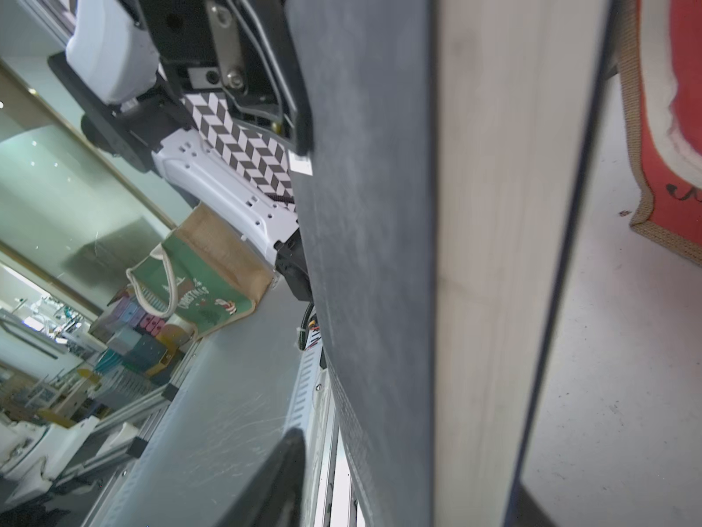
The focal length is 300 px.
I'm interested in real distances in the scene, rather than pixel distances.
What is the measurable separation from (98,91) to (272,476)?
14.97 inches

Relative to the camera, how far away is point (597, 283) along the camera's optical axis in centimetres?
27.7

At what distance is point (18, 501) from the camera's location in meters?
0.602

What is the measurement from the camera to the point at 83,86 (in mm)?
293

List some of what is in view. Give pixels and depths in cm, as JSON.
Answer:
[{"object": "green bag", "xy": [201, 273], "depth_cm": 65.0}]

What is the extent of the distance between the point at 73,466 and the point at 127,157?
671mm

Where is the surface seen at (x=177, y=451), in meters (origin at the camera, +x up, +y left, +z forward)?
(-0.278, 0.275, 0.461)

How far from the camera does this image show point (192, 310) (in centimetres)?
70.7

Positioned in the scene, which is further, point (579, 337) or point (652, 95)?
point (579, 337)

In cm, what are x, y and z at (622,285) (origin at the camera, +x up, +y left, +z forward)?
(-1.8, -24.5, 26.3)

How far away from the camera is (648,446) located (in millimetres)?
182

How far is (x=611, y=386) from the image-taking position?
8.45 inches

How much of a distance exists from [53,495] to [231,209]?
715 mm

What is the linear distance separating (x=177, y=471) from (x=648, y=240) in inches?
25.07

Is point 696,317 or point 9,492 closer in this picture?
point 696,317

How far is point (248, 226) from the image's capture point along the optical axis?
0.371 metres

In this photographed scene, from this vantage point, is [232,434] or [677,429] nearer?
[677,429]

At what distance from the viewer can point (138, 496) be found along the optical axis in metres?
0.437
